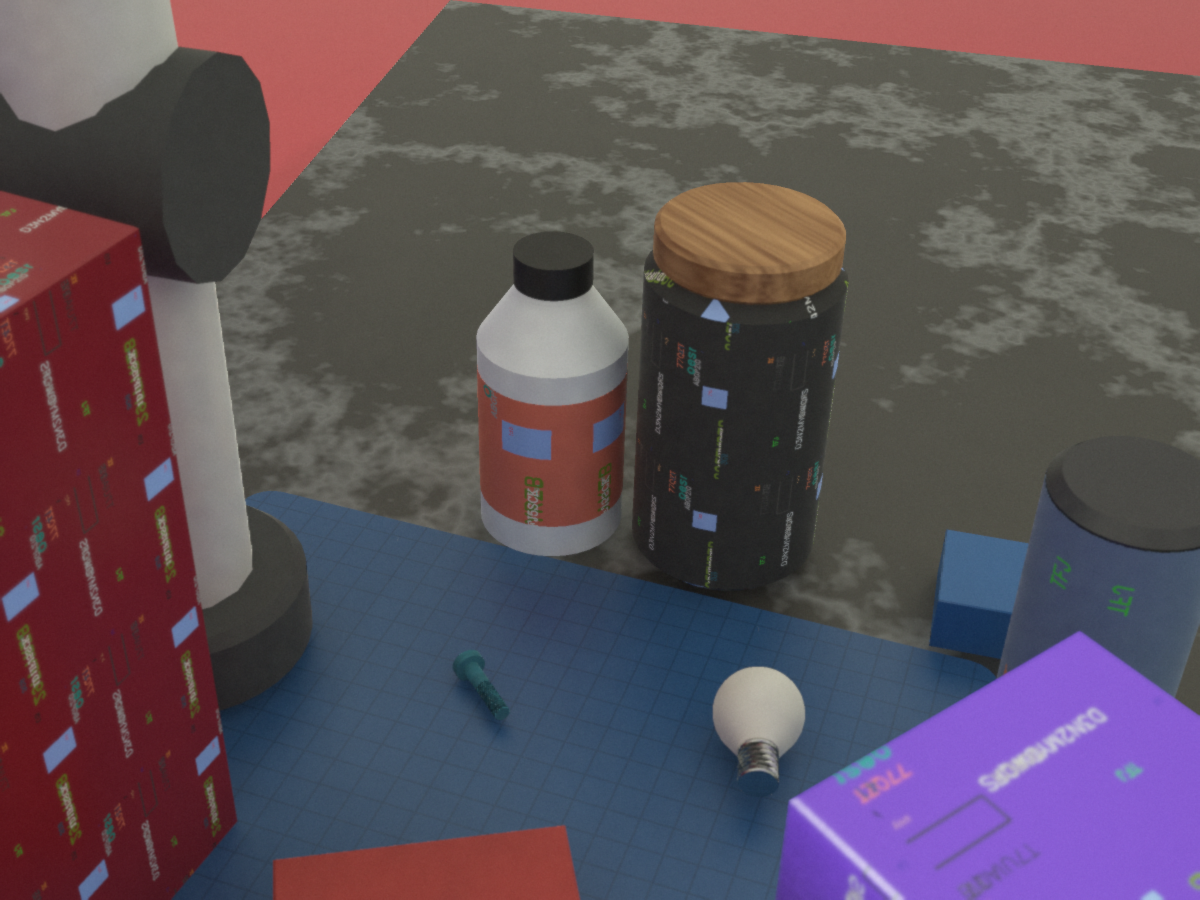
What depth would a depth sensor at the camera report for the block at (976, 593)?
approximately 0.574 m
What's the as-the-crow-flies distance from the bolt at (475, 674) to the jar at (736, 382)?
approximately 0.139 m
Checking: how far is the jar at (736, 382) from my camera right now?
approximately 0.543 m
